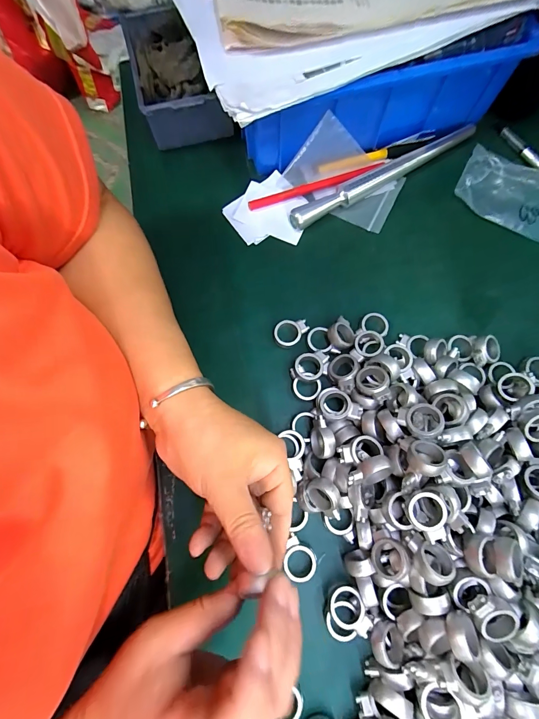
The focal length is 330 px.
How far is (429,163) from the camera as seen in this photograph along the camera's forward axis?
367 millimetres

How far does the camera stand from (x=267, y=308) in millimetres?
319

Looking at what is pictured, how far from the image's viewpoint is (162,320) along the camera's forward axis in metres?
0.238

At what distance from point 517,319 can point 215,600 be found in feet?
1.163

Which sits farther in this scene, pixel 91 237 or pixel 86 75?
pixel 86 75

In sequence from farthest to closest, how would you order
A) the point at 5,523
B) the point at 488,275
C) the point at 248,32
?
the point at 488,275 → the point at 248,32 → the point at 5,523

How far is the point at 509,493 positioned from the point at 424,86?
1.202 feet

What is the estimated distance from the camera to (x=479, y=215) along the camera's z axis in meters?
0.347

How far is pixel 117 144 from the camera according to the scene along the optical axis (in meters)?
1.652

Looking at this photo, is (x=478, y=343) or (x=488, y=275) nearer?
(x=478, y=343)

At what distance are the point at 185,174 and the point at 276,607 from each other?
0.417m

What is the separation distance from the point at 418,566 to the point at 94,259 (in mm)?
310

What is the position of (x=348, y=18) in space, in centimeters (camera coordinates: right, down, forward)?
(7.0, -30.2, 28.9)

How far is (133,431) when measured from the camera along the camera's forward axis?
0.724 feet

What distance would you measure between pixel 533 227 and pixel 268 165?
0.943 ft

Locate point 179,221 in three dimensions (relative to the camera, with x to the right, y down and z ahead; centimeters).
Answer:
(-10.0, -15.3, 36.2)

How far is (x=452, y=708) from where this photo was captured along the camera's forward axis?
213 millimetres

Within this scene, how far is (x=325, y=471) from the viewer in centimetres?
26.1

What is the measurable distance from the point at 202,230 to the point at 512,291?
32.7cm

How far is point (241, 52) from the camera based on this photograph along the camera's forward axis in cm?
29.6

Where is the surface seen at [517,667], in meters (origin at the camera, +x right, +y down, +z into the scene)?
(0.163, 0.202, 0.215)

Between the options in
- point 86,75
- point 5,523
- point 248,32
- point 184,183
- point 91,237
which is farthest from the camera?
point 86,75

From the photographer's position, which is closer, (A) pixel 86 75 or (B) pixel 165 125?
(B) pixel 165 125
